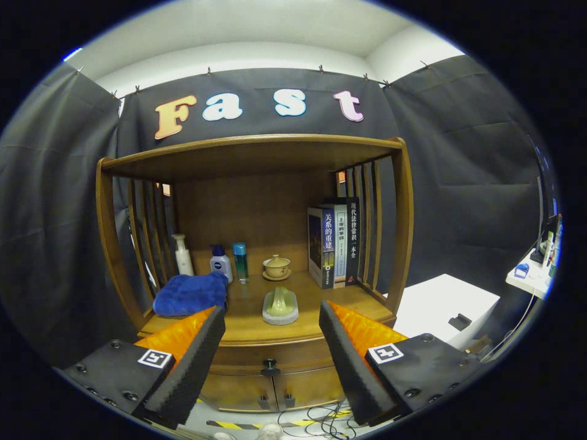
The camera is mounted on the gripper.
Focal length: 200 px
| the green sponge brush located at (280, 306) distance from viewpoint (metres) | 0.372 |
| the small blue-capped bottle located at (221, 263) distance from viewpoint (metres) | 0.559 |
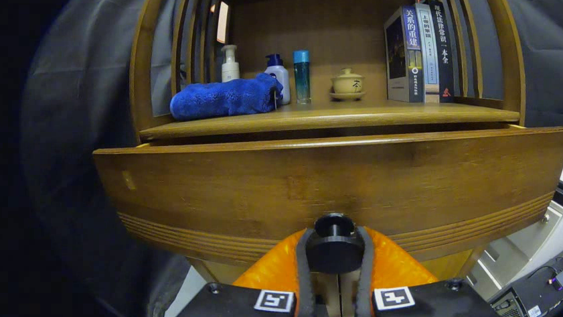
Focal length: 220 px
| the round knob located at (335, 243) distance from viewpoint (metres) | 0.109 |
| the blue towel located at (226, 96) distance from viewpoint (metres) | 0.310 |
